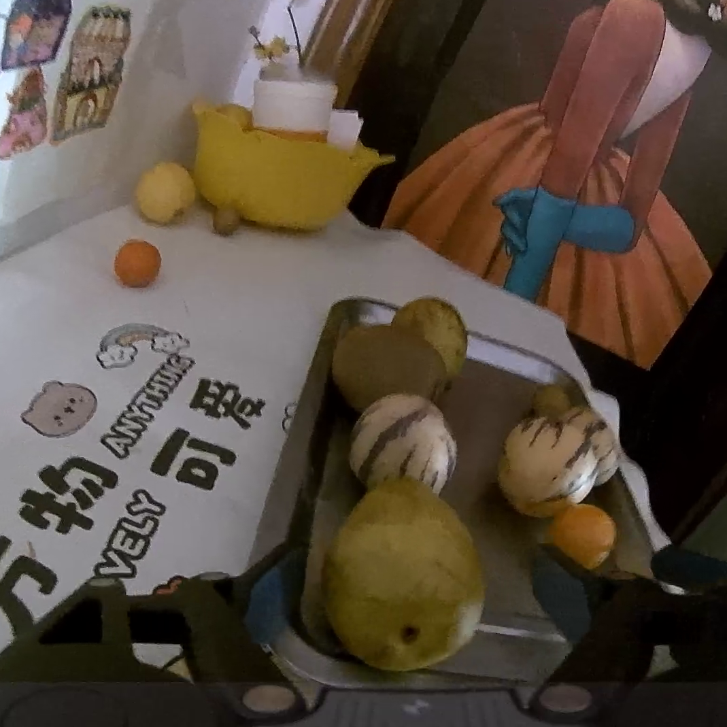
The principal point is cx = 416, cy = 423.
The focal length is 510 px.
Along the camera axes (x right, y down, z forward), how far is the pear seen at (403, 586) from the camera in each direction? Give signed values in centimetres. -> [-0.4, 4.4, 13.9]
